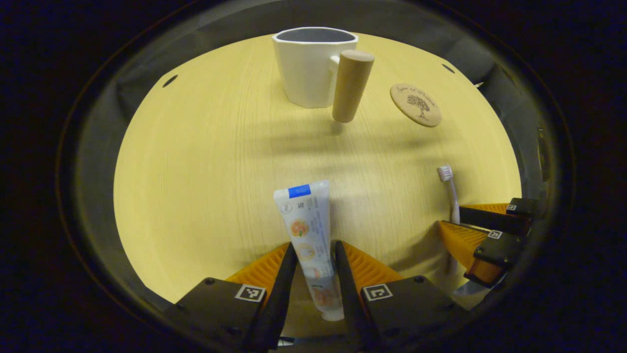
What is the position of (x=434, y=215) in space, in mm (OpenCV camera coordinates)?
(149, 53, 149)

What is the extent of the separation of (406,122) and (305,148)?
0.141 m

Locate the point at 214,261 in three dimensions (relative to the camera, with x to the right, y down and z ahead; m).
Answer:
(-0.114, 0.109, 0.131)

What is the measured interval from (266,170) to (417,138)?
7.44 inches

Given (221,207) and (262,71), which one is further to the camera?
(262,71)

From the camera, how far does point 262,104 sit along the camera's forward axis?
173mm

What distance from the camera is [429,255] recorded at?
0.138 meters

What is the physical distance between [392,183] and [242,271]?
6.61 inches

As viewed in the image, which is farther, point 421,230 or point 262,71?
point 262,71

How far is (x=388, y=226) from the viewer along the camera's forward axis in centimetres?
14.6

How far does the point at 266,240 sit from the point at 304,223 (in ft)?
0.196

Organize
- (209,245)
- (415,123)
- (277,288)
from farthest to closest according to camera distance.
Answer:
(415,123), (209,245), (277,288)

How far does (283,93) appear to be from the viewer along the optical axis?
17.8 cm

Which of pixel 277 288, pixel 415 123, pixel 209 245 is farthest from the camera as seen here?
pixel 415 123

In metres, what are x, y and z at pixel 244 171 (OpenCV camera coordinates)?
(-0.072, -0.007, 0.155)

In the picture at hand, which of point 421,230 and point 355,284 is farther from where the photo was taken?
point 421,230

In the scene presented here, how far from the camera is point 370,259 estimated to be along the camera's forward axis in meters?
0.101

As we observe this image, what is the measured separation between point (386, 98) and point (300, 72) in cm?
12.8

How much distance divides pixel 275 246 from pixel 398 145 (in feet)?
0.604

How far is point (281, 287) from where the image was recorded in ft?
0.238

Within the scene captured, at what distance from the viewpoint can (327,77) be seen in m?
0.127

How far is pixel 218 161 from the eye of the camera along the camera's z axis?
0.512ft

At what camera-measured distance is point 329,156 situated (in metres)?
0.161
